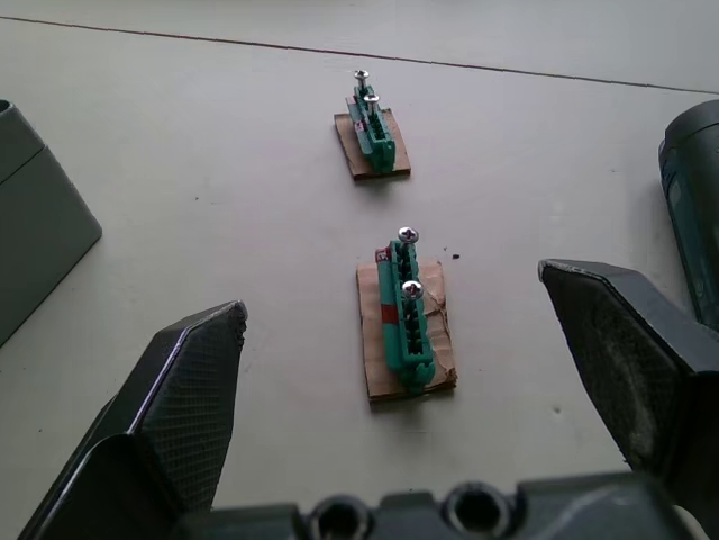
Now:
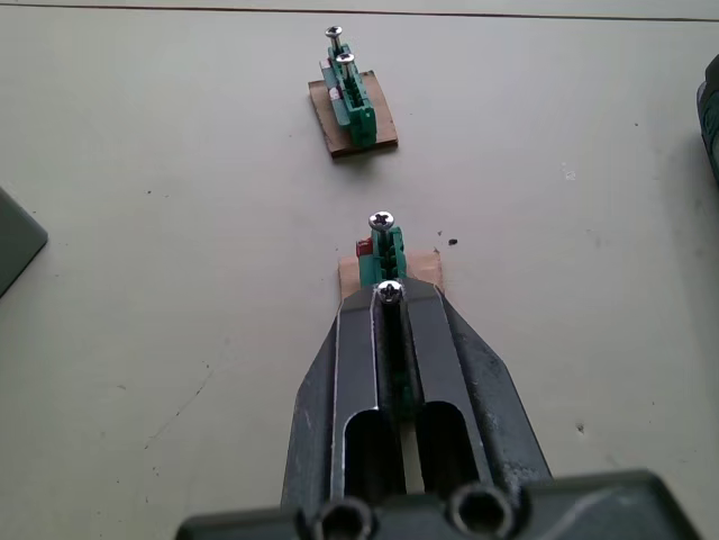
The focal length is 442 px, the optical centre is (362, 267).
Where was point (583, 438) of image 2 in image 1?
[559, 419]
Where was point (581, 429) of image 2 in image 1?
[558, 411]
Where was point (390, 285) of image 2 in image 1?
[413, 284]
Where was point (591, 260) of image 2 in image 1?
hidden
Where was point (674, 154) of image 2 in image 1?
[639, 196]
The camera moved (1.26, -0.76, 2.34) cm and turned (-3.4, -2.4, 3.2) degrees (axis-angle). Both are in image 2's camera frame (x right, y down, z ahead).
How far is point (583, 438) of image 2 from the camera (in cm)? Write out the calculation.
In image 1: (559, 419)
Lens distortion: small
Corrected for the turn = (559, 419) rotated by (3.4, 2.4, -3.2) degrees = (585, 381)
Parallax in y = 381 − 438 = -57 px
Pixels from centre = 381 − 267 = 114 px
Depth = (focal length × move down − pixels from centre × move ahead) / parallax = (442 × (-0.76) − 114 × 2.34) / (-57) = (-335.92 − 266.76) / (-57) = -602.68 / (-57) = 10.6 cm
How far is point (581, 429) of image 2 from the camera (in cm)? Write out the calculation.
In image 1: (558, 411)
Lens distortion: small
Corrected for the turn = (558, 411) rotated by (3.4, 2.4, -3.2) degrees = (584, 373)
Parallax in y = 373 − 429 = -56 px
Pixels from centre = 373 − 267 = 106 px
Depth = (focal length × move down − pixels from centre × move ahead) / parallax = (442 × (-0.76) − 106 × 2.34) / (-56) = (-335.92 − 248.04) / (-56) = -583.96 / (-56) = 10.4 cm
